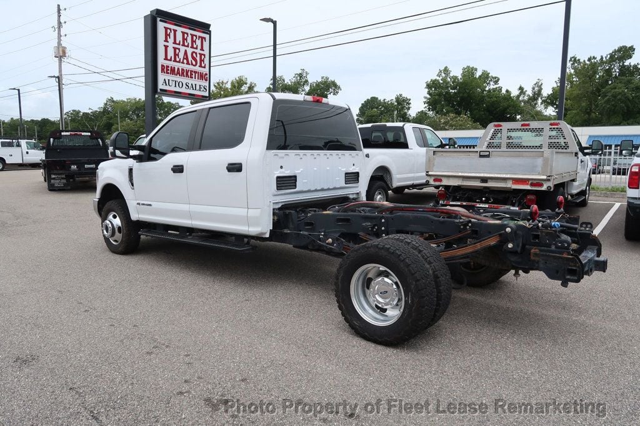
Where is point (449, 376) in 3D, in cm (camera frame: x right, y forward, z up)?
(88, 327, -111)

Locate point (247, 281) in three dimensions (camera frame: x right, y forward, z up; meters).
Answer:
(-0.85, 5.58, -0.79)

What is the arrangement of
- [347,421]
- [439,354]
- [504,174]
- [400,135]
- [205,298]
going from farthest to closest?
[400,135]
[504,174]
[205,298]
[439,354]
[347,421]

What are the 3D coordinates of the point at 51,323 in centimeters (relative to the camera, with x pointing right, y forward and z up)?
(-238, 427, -98)

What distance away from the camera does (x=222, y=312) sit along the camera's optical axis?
454 cm

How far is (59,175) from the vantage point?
1553 centimetres

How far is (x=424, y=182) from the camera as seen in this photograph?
11500 mm

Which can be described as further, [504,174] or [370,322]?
[504,174]

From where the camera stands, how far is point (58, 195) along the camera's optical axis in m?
15.1

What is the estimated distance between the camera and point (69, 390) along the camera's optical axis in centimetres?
311

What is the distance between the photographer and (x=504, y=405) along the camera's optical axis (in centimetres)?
292

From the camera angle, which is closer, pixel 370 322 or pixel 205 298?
pixel 370 322

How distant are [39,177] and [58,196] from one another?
978cm

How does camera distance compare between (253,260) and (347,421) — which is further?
(253,260)

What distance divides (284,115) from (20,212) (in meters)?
9.37

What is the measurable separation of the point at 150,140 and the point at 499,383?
16.4ft

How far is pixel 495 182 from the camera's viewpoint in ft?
26.3

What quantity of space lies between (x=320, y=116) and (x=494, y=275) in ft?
8.59

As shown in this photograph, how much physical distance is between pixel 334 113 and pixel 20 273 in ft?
14.4

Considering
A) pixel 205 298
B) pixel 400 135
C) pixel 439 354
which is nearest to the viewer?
pixel 439 354

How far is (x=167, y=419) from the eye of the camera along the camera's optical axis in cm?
279

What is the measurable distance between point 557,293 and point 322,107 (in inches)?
131

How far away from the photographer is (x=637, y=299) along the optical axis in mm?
4875
